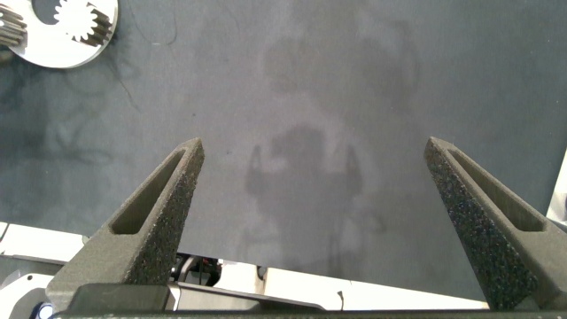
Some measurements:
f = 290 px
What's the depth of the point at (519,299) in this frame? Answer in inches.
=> 2.8 inches from the camera.
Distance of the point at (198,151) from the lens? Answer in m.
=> Approximately 0.122 metres.
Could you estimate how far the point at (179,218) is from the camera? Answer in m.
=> Its depth is about 0.099 metres.
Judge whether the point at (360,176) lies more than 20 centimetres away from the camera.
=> Yes
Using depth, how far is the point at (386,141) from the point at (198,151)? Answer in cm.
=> Estimated: 25.4 centimetres.
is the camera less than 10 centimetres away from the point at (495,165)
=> No
